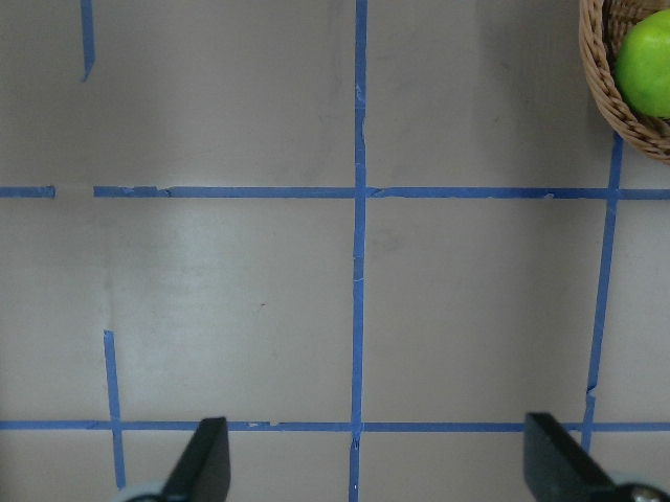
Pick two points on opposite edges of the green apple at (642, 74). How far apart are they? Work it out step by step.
True size: about 6.8 cm
Endpoints: (642, 21), (642, 112)
Size in the image = 112 - 21 = 91 px
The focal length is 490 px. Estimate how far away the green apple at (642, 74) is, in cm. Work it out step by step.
Distance = focal length * true size / size in the image = 490 * 6.8 / 91 = 36.6 cm
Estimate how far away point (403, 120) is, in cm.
44.0
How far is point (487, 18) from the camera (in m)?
0.424
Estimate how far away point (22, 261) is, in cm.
46.3
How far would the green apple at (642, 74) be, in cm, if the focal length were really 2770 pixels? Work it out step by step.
Distance = focal length * true size / size in the image = 2770 * 6.8 / 91 = 207.0 cm
